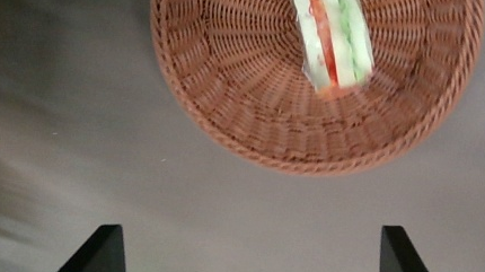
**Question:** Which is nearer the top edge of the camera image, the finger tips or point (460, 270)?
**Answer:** the finger tips

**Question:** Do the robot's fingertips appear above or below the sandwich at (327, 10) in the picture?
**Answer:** below

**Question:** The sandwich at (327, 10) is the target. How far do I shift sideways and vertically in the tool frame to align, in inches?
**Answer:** 1.7 in right / 3.3 in up

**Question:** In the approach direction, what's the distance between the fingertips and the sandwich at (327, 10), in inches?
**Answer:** about 7.6 in

